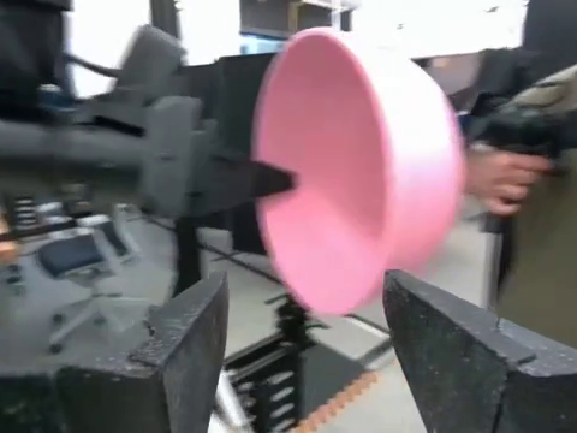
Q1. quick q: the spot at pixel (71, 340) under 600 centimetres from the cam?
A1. Yes

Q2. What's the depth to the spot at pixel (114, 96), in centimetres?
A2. Roughly 24.9 centimetres.

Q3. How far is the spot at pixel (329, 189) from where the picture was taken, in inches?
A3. Roughly 11.7 inches from the viewpoint.

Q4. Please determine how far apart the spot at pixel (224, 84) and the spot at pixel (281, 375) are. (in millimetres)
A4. Straight line: 2534 millimetres.

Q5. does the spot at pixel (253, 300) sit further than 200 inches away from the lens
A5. No

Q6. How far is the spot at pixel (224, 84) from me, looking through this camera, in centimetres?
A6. Its depth is about 293.3 centimetres.

